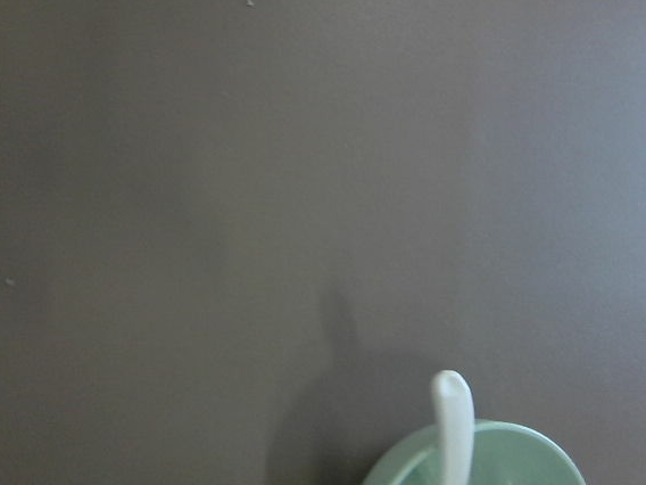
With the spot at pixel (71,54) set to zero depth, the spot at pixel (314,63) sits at 1.5 inches.
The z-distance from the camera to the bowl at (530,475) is 11.1 inches.
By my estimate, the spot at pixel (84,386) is 9.4 inches from the camera.
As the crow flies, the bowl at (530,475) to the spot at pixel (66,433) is 9.1 inches.
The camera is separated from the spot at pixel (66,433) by 9.3 inches.
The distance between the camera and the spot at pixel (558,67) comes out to 13.0 inches.
